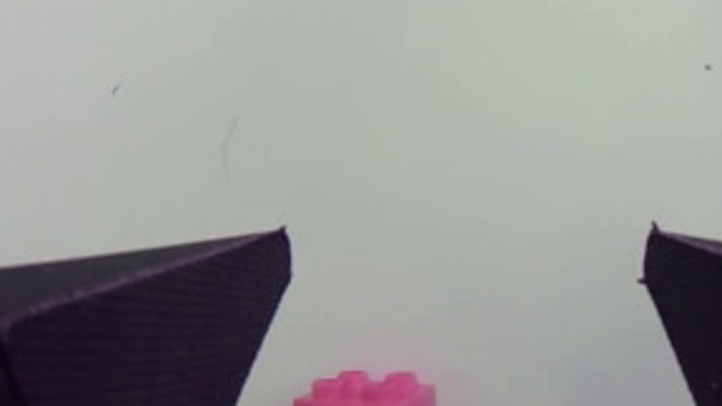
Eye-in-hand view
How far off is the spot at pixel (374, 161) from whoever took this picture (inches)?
About 7.3 in.

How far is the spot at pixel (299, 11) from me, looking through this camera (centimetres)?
About 20.4 cm.

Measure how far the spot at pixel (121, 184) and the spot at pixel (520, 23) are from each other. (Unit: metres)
About 0.177 m.

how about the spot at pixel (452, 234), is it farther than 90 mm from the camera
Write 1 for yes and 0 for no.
1

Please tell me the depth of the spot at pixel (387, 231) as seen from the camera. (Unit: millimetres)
About 180 mm.

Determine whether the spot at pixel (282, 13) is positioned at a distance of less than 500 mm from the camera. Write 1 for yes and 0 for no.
1

